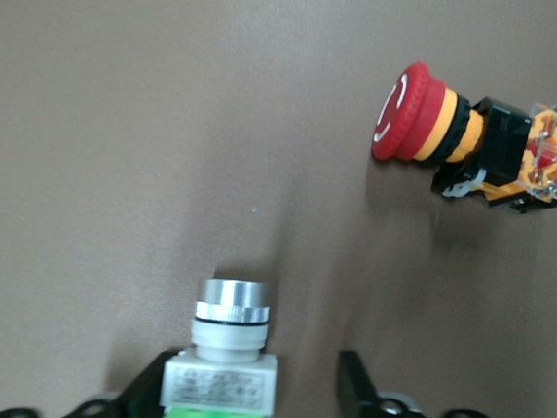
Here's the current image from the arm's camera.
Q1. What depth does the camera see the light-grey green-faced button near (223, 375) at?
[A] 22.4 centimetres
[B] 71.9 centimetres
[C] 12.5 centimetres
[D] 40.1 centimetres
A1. [C] 12.5 centimetres

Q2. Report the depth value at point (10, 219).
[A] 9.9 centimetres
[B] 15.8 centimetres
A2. [B] 15.8 centimetres

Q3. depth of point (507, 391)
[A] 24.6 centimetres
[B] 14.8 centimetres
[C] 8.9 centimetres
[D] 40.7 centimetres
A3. [B] 14.8 centimetres

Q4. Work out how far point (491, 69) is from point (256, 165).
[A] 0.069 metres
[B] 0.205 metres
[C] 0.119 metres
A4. [C] 0.119 metres

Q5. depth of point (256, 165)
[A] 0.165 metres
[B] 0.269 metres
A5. [A] 0.165 metres

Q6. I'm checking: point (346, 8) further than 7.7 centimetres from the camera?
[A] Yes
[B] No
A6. [A] Yes

